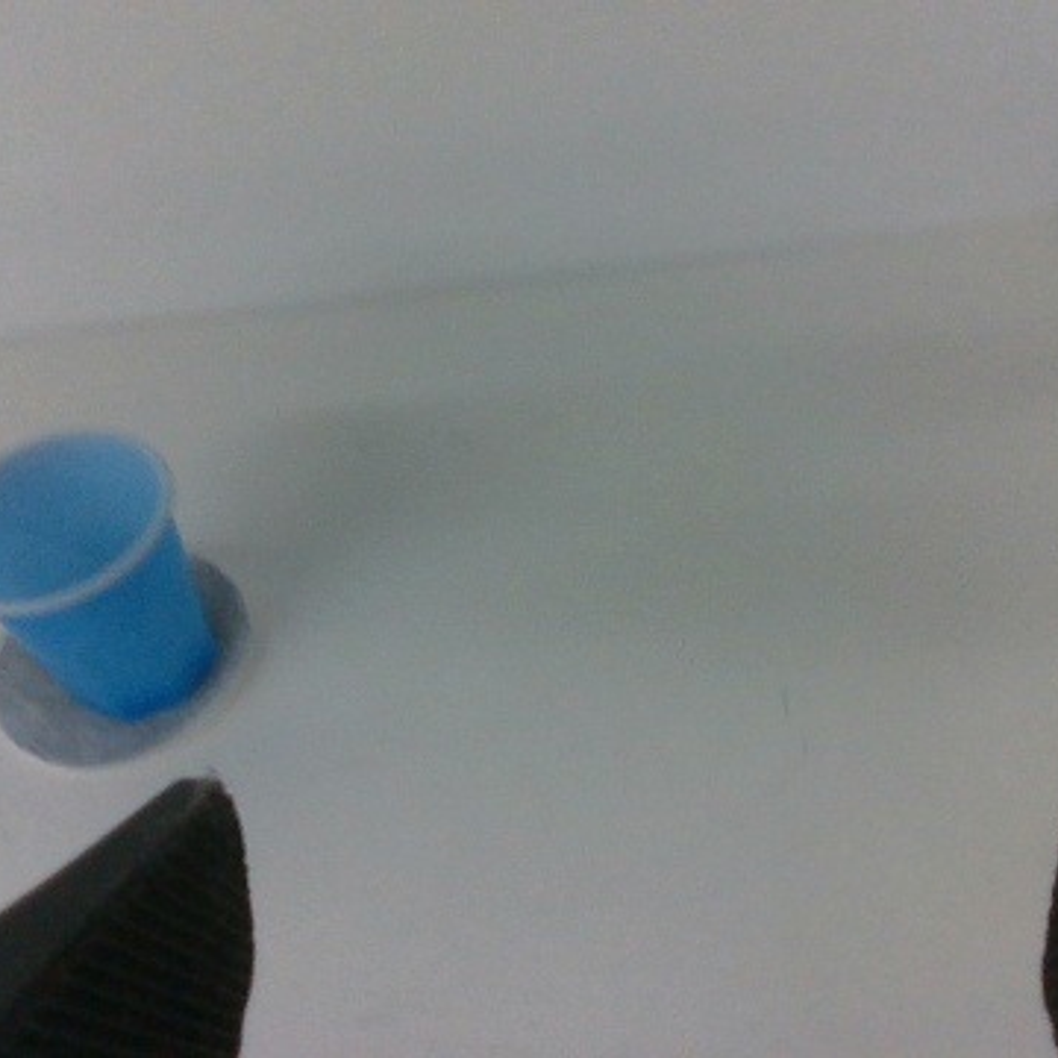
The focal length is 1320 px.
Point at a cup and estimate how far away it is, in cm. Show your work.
Location: (60, 539)
Edge pixels: (24, 648), (172, 489)
Apparent size = √((172 - 24)² + (648 - 489)²) = 217 px
True size ≈ 6.3 cm
Distance from the camera = focal length · true size / apparent size = 1320 · 6.3 / 217 = 38.3 cm
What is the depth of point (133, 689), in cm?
42.3
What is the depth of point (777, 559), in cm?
45.9
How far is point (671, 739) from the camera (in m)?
0.417
